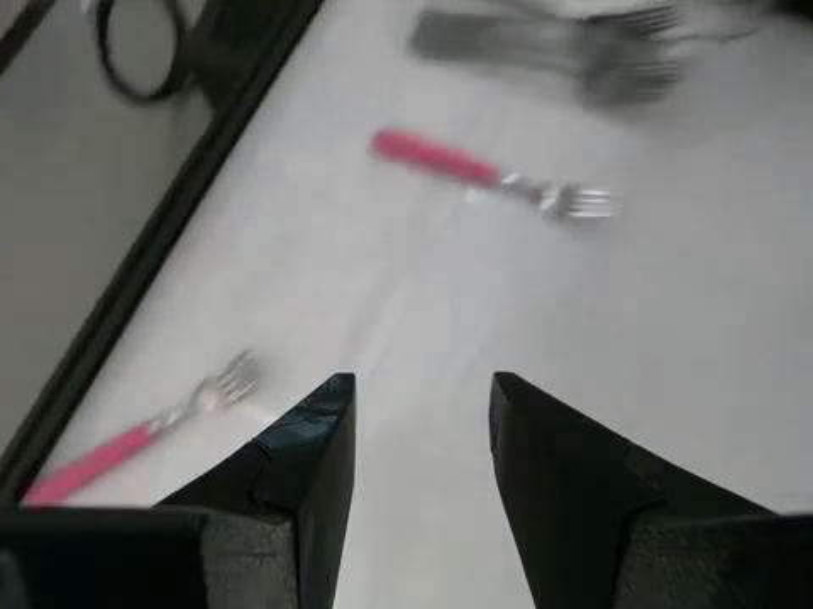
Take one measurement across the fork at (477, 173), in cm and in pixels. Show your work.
Physical span ≈ 18.8 cm
Opposite edges: (373, 142), (613, 214)
Span in pixels = √((613 - 373)² + (214 - 142)²) = 251 px
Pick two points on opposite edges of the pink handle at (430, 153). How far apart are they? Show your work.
Physical span ≈ 10.1 cm
Opposite edges: (373, 137), (501, 174)
Span in pixels = √((501 - 373)² + (174 - 137)²) = 133 px
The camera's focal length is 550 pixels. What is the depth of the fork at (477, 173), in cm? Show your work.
Depth = focal length · physical span / span in pixels = 550 · 18.8 / 251 = 41.2 cm
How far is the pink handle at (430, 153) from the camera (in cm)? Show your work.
Depth = focal length · physical span / span in pixels = 550 · 10.1 / 133 = 41.8 cm
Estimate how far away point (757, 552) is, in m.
0.04
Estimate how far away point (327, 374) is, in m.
0.39
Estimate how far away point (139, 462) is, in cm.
37.6
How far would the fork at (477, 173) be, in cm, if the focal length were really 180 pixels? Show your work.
Depth = focal length · physical span / span in pixels = 180 · 18.8 / 251 = 13.5 cm
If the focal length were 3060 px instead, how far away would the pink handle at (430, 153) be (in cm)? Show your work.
Depth = focal length · physical span / span in pixels = 3060 · 10.1 / 133 = 232.4 cm
